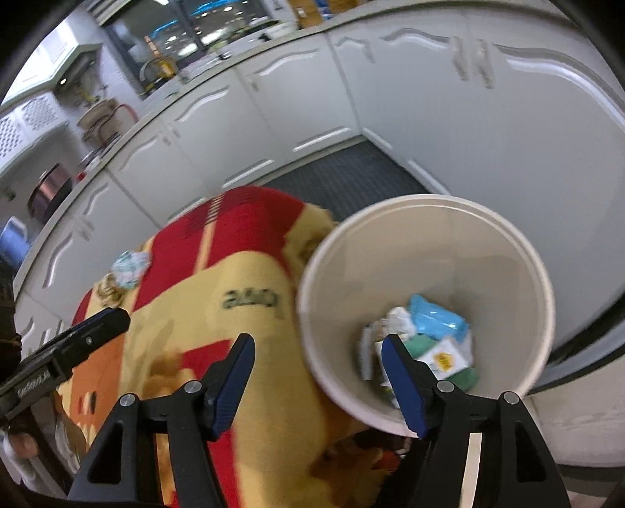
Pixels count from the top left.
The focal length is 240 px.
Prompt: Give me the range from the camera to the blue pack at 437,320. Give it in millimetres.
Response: 376 millimetres

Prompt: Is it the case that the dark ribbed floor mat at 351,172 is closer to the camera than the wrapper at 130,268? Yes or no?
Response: no

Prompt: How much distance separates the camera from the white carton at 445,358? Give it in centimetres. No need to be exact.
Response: 26 centimetres

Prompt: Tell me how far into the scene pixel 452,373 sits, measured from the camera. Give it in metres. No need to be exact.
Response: 0.25 metres

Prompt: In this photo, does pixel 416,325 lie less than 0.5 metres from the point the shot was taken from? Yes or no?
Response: yes

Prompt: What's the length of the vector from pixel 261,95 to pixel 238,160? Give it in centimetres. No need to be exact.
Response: 39 centimetres

